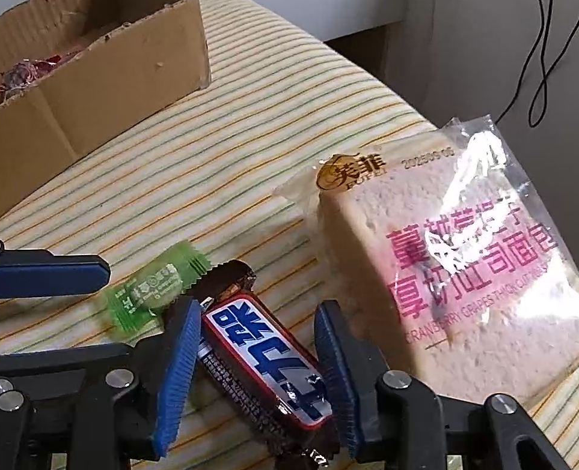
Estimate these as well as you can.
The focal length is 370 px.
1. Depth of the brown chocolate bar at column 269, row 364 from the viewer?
11.3 cm
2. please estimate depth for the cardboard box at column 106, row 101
17.1 cm
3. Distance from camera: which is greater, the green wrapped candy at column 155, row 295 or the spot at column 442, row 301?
The green wrapped candy at column 155, row 295
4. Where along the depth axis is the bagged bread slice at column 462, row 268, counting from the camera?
11.4 cm
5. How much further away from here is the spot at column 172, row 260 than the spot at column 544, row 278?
4.2 cm
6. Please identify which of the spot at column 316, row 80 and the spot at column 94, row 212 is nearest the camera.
The spot at column 94, row 212
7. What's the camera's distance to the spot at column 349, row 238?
12.8 cm
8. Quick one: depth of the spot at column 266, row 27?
25.8 cm
